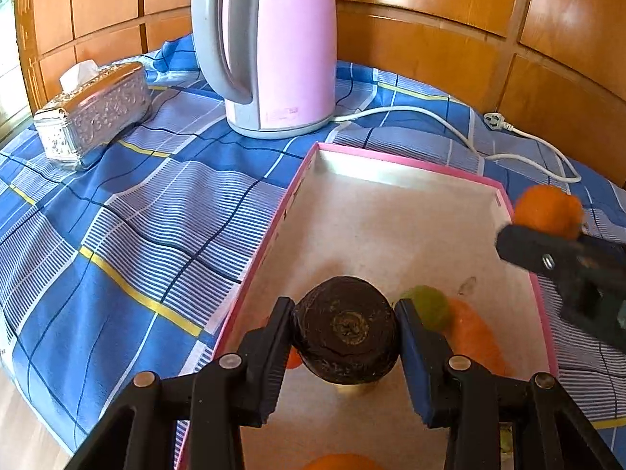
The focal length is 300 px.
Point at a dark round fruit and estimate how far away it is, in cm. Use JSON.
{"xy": [344, 323], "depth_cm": 9.9}
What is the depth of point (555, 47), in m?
0.321
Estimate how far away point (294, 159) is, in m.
0.292
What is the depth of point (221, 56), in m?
0.210
